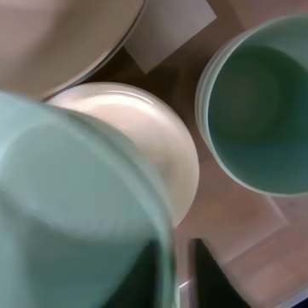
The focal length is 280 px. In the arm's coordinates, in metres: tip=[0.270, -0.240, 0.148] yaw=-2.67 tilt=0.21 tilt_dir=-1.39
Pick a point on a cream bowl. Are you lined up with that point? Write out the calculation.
Cream bowl: at (152, 128)
Where the gripper would land: (167, 160)
Offset right in the image ~ -0.011 m
Offset up in the image ~ 0.024 m
Image right, in the arm's axes = (cos(yaw), sin(yaw)) = (cos(-2.67), sin(-2.67)) = (-0.891, -0.454)
Image up, in the arm's axes = (-sin(yaw), cos(yaw)) = (0.454, -0.891)
Move = offset right * image right + offset up * image up = -0.011 * (-0.891, -0.454) + 0.024 * (0.454, -0.891) = (0.021, -0.016) m
Target = tip + move = (0.270, -0.240) + (0.021, -0.016) = (0.291, -0.256) m
Distance to move = sqrt(0.021**2 + (-0.016)**2) = 0.026 m
Lined up (within 0.02 m)? 0.026 >= 0.02, so no
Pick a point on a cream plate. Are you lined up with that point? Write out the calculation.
Cream plate: at (32, 43)
Where the gripper would land: (167, 160)
Offset right in the image ~ -0.091 m
Offset up in the image ~ 0.082 m
Image right, in the arm's axes = (cos(yaw), sin(yaw)) = (cos(-2.67), sin(-2.67)) = (-0.891, -0.454)
Image up, in the arm's axes = (-sin(yaw), cos(yaw)) = (0.454, -0.891)
Move = offset right * image right + offset up * image up = -0.091 * (-0.891, -0.454) + 0.082 * (0.454, -0.891) = (0.118, -0.032) m
Target = tip + move = (0.270, -0.240) + (0.118, -0.032) = (0.388, -0.272) m
Distance to move = sqrt(0.118**2 + (-0.032)**2) = 0.122 m
Lined up (within 0.02 m)? 0.122 >= 0.02, so no
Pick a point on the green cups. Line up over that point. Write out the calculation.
Green cups: at (288, 94)
Where the gripper would land: (167, 160)
Offset right in the image ~ 0.078 m
Offset up in the image ~ 0.050 m
Image right, in the arm's axes = (cos(yaw), sin(yaw)) = (cos(-2.67), sin(-2.67)) = (-0.891, -0.454)
Image up, in the arm's axes = (-sin(yaw), cos(yaw)) = (0.454, -0.891)
Move = offset right * image right + offset up * image up = 0.078 * (-0.891, -0.454) + 0.050 * (0.454, -0.891) = (-0.047, -0.080) m
Target = tip + move = (0.270, -0.240) + (-0.047, -0.080) = (0.223, -0.320) m
Distance to move = sqrt((-0.047)**2 + (-0.080)**2) = 0.093 m
Already lined up (within 0.02 m)? 0.093 >= 0.02, so no
